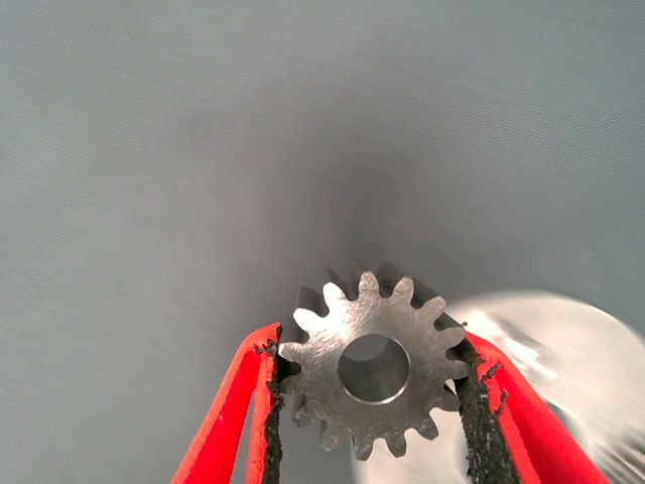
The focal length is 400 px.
Find the distance between the small gear at (373, 365) and the camera. No need to be exact. Spell it out.
Answer: nine centimetres
Where along the depth axis is the spot at (465, 190), counting from the camera? No need to be exact. Spell it out.
Answer: sixteen centimetres
whats closer to the camera the spot at (390, 291) or the dark mat at (202, 151)
Answer: the spot at (390, 291)
